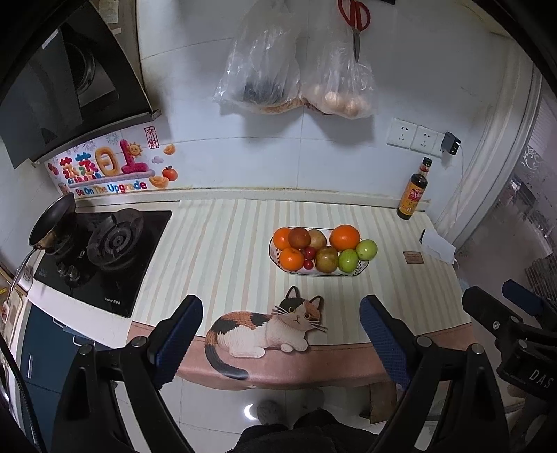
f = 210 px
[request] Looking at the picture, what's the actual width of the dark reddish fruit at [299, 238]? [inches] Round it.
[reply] 2 inches.
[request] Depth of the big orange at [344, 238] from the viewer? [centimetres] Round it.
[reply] 53 centimetres.
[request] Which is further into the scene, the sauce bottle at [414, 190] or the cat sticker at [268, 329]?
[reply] The sauce bottle.
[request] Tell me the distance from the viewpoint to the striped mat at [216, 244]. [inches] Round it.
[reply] 24 inches.
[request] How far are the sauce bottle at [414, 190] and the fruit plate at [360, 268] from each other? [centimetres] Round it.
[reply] 34 centimetres.
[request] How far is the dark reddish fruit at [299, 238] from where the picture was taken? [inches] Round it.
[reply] 20 inches.
